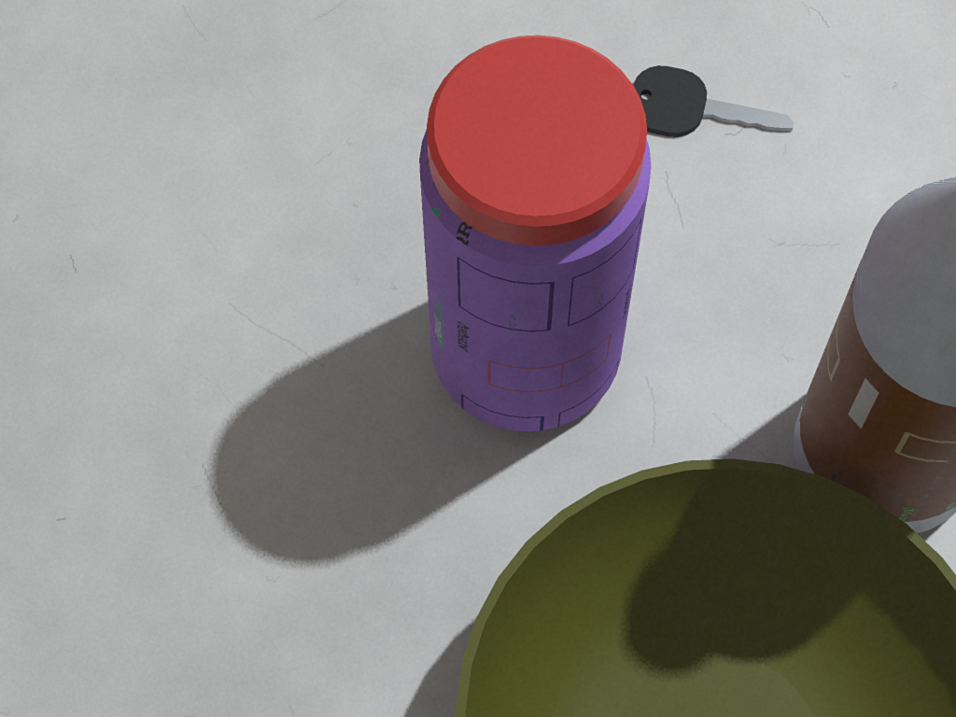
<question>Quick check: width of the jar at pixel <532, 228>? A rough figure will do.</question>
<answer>From the image, the width of the jar at pixel <532, 228> is estimated at 0.06 meters.</answer>
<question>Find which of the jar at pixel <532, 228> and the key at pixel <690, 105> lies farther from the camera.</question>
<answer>For the jar at pixel <532, 228> versus the key at pixel <690, 105>, the deeper object is the key.</answer>
